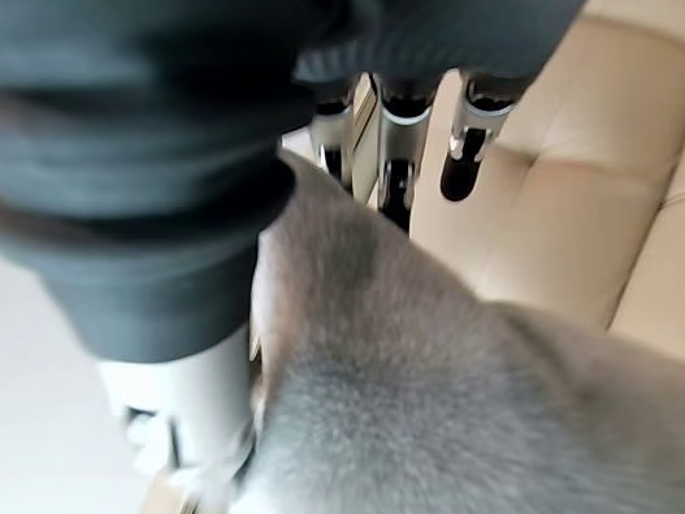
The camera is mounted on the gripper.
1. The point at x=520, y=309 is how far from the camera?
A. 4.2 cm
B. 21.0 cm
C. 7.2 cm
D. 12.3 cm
D.
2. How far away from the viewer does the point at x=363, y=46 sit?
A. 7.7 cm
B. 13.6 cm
A.
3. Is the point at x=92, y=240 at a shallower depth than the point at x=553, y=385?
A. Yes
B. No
A.
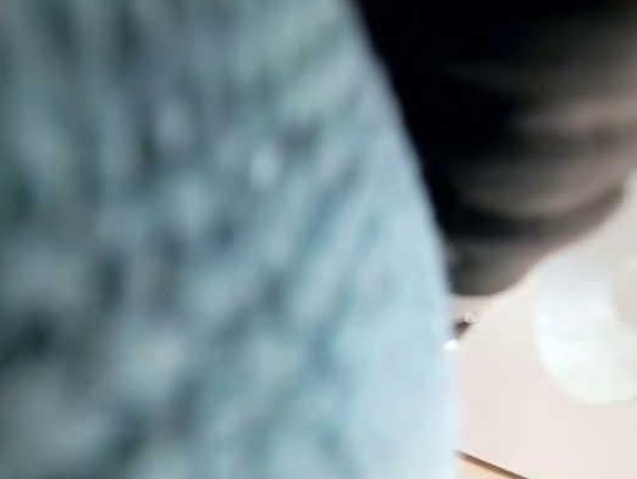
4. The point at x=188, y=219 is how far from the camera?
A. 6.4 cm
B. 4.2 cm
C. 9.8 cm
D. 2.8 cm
C.
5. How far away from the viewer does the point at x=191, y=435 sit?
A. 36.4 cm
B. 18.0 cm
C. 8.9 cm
C.
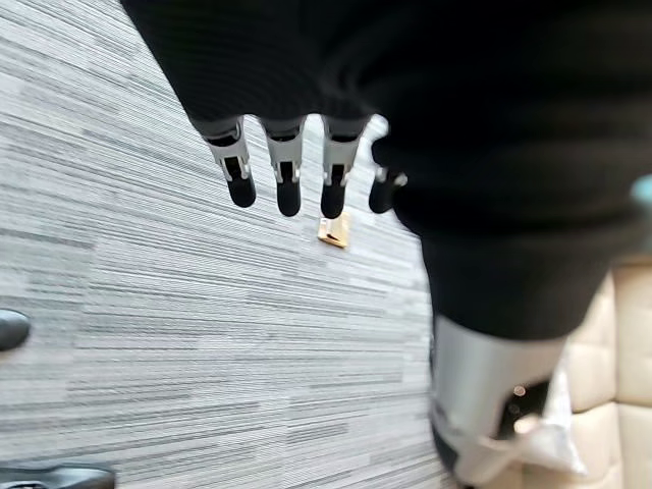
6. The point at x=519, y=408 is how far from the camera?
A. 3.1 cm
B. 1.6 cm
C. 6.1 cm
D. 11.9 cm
C.
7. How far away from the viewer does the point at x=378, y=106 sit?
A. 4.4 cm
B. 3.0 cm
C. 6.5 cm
C.
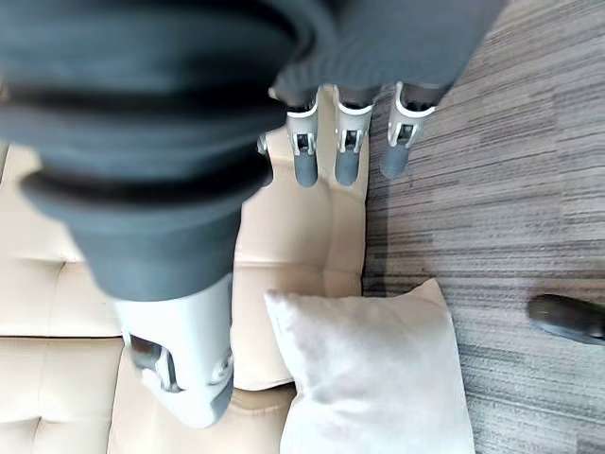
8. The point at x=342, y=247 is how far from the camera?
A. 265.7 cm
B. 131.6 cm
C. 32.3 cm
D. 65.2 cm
D.
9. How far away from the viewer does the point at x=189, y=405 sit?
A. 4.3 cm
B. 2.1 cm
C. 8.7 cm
C.
